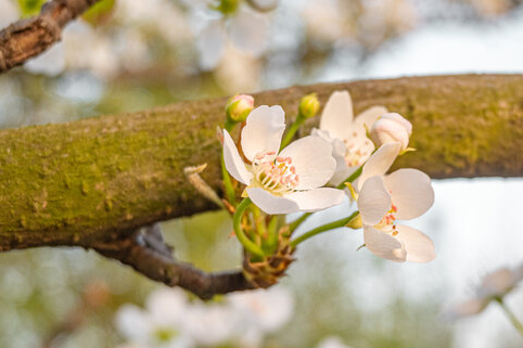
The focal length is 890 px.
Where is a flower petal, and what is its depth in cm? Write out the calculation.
Location: (316, 198)
Endpoints: (284, 197), (345, 196)
Size in pixels = sqrt((345 - 284)^2 + (197 - 196)^2) = 61 px
Real size ≈ 1.4 cm
Distance = focal length * real size / size in pixels = 890 * 1.4 / 61 = 20.4 cm
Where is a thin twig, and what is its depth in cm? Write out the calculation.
Location: (167, 266)
Endpoints: (96, 244), (258, 287)
Size in pixels = sqrt((258 - 96)^2 + (287 - 244)^2) = 168 px
Real size ≈ 5.1 cm
Distance = focal length * real size / size in pixels = 890 * 5.1 / 168 = 27.0 cm
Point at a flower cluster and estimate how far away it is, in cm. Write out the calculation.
Location: (324, 176)
Endpoints: (222, 147), (431, 204)
Size in pixels = sqrt((431 - 222)^2 + (204 - 147)^2) = 217 px
Real size ≈ 5.4 cm
Distance = focal length * real size / size in pixels = 890 * 5.4 / 217 = 22.1 cm
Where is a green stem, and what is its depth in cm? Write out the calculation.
Location: (322, 229)
Endpoints: (291, 243), (357, 214)
Size in pixels = sqrt((357 - 291)^2 + (243 - 214)^2) = 72 px
Real size ≈ 1.9 cm
Distance = focal length * real size / size in pixels = 890 * 1.9 / 72 = 23.5 cm
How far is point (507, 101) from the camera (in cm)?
28.3
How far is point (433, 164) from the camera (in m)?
0.277
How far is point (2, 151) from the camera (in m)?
0.241
